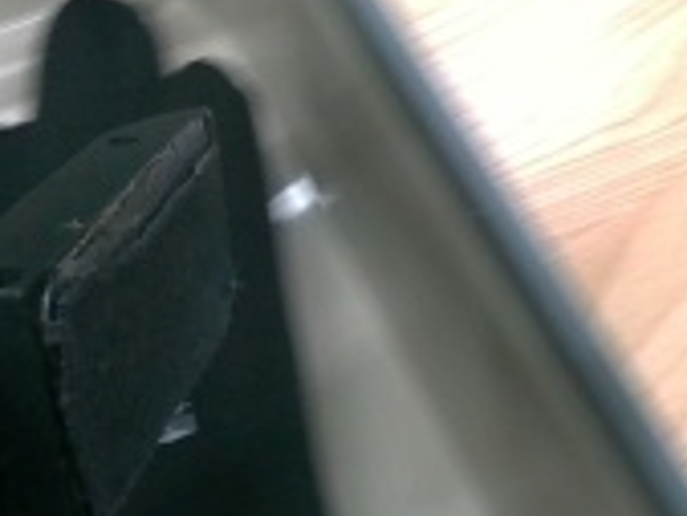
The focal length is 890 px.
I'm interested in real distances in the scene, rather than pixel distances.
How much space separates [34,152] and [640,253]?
0.15 meters

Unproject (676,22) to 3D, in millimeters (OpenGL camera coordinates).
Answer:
(100, 71, -248)

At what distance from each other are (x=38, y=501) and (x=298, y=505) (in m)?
0.13

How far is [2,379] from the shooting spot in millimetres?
74

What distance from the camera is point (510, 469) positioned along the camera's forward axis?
7.50 inches

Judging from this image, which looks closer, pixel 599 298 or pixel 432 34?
pixel 599 298

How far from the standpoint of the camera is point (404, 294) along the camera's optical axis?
209 mm

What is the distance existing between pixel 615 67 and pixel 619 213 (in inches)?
1.80

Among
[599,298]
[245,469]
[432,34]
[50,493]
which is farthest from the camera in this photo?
[432,34]

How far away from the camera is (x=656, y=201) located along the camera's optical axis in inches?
8.99

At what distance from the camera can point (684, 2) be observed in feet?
0.82

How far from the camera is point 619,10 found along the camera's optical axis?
24.9 centimetres

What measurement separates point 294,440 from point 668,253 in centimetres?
10.5

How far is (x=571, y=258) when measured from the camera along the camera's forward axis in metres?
0.22

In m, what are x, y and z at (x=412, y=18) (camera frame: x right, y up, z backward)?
(0.020, 0.068, -0.245)

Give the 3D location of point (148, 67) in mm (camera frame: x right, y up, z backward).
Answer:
(-49, 49, -235)

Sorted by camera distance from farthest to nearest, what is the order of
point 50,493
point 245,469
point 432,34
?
point 432,34 → point 245,469 → point 50,493

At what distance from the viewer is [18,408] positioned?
2.94 inches

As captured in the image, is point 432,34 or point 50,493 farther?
point 432,34

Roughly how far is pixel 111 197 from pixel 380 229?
0.425 feet

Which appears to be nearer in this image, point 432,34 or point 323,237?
point 323,237

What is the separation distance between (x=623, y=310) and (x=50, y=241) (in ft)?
0.56

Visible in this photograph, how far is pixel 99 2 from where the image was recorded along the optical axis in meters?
0.24
